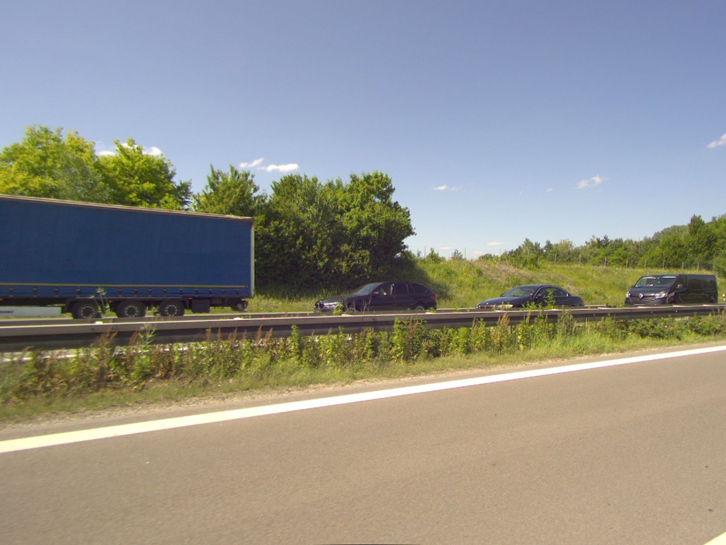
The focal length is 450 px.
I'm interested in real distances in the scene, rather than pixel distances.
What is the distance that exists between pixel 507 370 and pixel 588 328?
4773 mm

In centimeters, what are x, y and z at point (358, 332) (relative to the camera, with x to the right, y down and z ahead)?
(-7, 101, 786)

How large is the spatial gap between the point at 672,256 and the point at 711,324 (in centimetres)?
7420

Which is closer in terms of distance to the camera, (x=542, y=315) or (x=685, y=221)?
(x=542, y=315)

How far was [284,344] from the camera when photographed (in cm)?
748

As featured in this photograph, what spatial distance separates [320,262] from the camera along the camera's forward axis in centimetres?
3193

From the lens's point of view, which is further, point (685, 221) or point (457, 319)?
point (685, 221)

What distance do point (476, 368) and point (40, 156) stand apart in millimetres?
34893

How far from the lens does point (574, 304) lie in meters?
10.7

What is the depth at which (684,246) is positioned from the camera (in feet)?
245

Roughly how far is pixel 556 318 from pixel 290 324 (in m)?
6.27

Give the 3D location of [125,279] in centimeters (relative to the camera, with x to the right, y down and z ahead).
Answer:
(-833, 23, 1585)

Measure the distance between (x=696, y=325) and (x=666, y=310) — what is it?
2.62 feet

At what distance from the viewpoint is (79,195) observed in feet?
89.8

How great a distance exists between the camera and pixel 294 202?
3312 cm

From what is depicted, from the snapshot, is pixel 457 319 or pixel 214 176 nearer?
pixel 457 319

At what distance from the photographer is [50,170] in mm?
28843

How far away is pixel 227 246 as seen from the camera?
1769cm

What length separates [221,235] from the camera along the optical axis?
17.6 meters

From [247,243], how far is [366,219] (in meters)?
17.1

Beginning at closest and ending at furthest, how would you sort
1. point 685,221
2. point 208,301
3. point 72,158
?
point 208,301, point 72,158, point 685,221

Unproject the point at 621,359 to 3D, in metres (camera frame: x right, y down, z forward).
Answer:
(4.74, 1.52, 8.08)

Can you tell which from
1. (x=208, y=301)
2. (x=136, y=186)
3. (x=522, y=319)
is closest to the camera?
(x=522, y=319)
